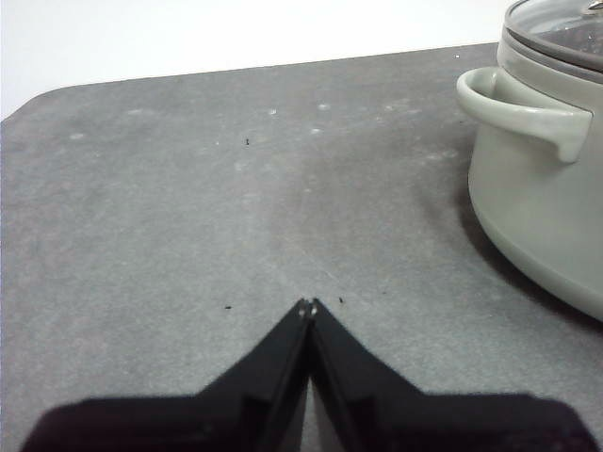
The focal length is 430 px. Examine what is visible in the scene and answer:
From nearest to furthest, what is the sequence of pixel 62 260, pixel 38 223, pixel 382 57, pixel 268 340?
pixel 268 340 < pixel 62 260 < pixel 38 223 < pixel 382 57

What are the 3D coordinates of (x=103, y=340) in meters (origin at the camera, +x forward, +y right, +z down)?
(0.258, -0.123, 0.068)

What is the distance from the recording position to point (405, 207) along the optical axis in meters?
0.348

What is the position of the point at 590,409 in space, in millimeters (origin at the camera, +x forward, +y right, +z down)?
(203, 134, 87)

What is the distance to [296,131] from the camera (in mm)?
486

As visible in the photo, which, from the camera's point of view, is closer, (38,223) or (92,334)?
(92,334)

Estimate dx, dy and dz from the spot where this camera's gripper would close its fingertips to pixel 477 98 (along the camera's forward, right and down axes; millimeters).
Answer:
(72, 80, -88)

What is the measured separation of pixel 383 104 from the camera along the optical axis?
1.736 ft

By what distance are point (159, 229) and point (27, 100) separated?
1.756 ft

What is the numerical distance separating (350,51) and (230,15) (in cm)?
19.9

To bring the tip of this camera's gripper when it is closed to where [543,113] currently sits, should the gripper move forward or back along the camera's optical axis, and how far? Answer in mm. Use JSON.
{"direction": "forward", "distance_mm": 51}

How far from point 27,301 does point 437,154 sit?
14.16 inches

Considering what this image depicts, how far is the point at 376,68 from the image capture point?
0.651 m

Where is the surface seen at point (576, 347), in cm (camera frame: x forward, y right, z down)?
(23.0, 14.3, 6.5)

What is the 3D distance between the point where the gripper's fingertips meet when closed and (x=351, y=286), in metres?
0.150

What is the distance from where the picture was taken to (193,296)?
283 mm

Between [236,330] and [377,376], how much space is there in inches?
7.25

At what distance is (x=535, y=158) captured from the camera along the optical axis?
8.44 inches

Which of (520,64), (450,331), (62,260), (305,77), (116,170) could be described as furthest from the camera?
(305,77)

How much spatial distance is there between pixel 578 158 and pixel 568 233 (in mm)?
39

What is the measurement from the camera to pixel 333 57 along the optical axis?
0.712m

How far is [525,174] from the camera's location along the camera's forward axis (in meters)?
0.226

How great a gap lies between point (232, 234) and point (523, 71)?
8.78 inches

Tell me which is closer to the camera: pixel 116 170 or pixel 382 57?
pixel 116 170

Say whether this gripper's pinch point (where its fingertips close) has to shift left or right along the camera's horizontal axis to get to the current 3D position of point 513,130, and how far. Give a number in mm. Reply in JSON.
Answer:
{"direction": "right", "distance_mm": 92}

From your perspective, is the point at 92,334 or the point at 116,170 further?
the point at 116,170

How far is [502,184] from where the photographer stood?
24.8 cm
